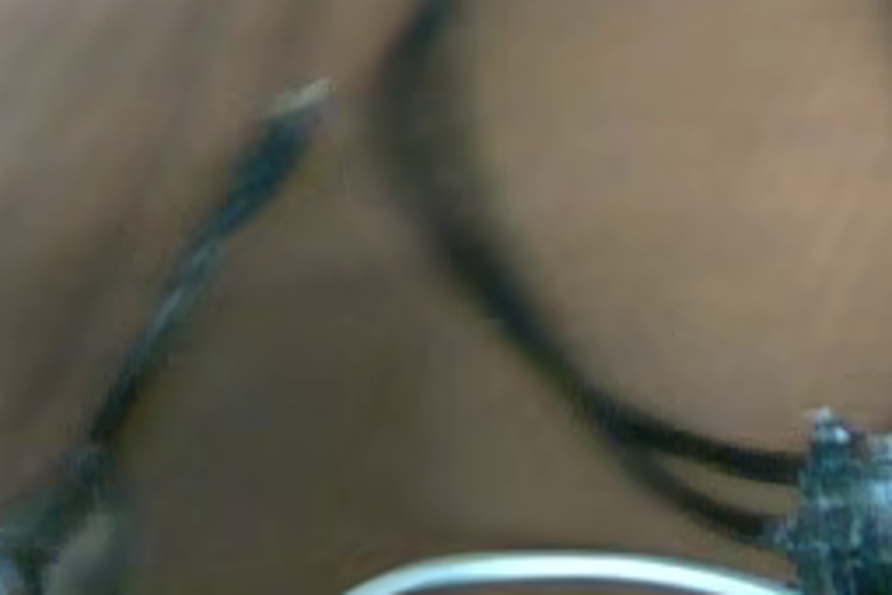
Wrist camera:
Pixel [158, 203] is 0.00 meters above the work surface.
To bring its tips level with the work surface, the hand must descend 0.09 meters.
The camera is 0.19 meters above the work surface.
